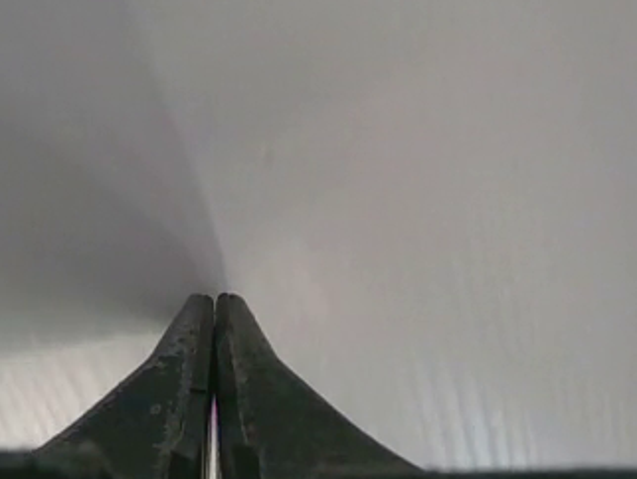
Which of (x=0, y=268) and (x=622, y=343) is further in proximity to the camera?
(x=622, y=343)

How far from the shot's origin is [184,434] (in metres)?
0.082

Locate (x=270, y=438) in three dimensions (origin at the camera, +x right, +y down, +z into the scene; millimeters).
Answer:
(-5, 21, 81)

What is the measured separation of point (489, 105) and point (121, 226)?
81mm

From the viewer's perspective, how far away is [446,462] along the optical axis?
202 millimetres

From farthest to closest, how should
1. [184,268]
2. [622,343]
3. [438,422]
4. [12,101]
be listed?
[622,343]
[438,422]
[184,268]
[12,101]

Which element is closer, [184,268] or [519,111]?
[184,268]

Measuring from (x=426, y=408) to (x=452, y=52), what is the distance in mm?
85

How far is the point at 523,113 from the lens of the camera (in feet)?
0.563

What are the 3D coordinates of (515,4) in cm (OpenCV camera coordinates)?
(3.9, -4.7, 16.0)

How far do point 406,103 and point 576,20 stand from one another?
4.4cm

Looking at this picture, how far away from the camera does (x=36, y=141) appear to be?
12.2cm

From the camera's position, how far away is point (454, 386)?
0.193 meters

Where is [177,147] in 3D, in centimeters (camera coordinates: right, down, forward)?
(-2.5, -1.6, 13.5)

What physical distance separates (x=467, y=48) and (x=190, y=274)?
2.80 inches

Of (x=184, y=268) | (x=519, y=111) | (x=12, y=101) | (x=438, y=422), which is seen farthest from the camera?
(x=438, y=422)

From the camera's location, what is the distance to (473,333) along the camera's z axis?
190 mm

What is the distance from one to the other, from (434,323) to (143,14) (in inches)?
3.84

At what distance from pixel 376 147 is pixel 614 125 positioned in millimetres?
65

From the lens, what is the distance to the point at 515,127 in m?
0.172

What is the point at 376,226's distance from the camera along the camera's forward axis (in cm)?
16.3

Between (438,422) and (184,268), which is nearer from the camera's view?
(184,268)

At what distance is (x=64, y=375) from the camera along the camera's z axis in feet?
0.460
